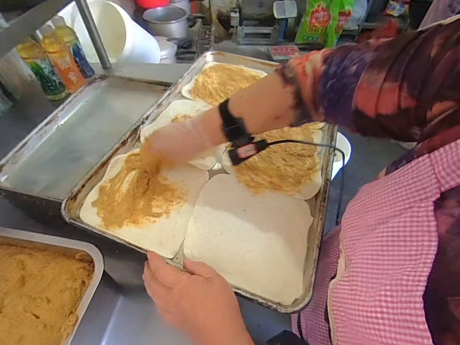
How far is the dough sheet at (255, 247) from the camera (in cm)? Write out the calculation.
Edge pixels: (190, 217), (305, 257)
Physical size ≈ 19.6 cm
Size in pixels = √((305 - 190)² + (257 - 217)²) = 122 px
Focal length ≈ 240 px
Distance = focal length · physical size / size in pixels = 240 · 19.6 / 122 = 38.6 cm
